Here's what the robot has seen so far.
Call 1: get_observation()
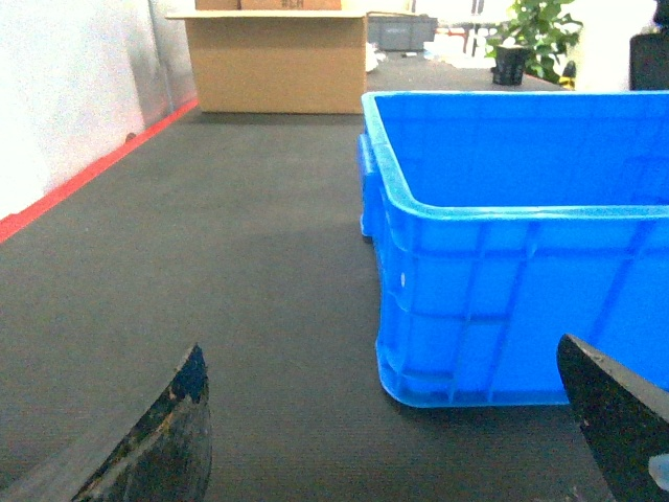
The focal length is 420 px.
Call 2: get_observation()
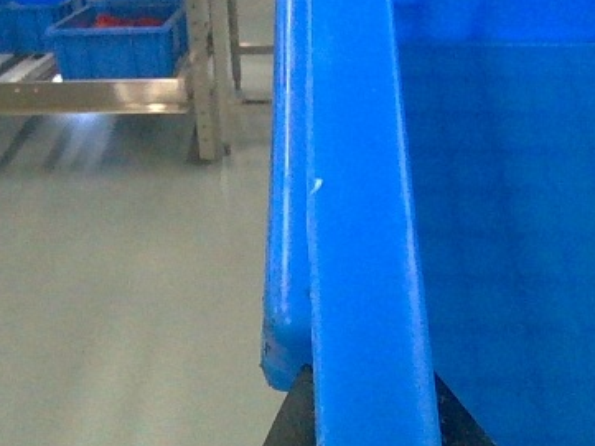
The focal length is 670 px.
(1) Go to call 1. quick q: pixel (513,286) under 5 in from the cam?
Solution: no
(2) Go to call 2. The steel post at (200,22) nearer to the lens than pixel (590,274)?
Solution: no
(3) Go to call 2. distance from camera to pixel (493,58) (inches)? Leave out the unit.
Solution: 12.7
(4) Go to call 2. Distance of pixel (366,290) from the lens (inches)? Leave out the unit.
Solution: 3.4
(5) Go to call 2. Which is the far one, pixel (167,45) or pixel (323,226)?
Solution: pixel (167,45)
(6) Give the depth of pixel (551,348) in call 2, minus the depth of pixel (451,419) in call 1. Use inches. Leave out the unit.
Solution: -2.3
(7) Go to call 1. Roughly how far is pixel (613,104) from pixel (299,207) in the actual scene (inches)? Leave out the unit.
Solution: 16.4
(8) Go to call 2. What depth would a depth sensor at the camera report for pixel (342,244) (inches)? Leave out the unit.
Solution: 3.5
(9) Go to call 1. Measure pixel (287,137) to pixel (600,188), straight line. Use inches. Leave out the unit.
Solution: 24.8
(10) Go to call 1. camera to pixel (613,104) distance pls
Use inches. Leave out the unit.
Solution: 19.4
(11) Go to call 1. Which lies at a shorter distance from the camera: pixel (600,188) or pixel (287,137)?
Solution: pixel (600,188)
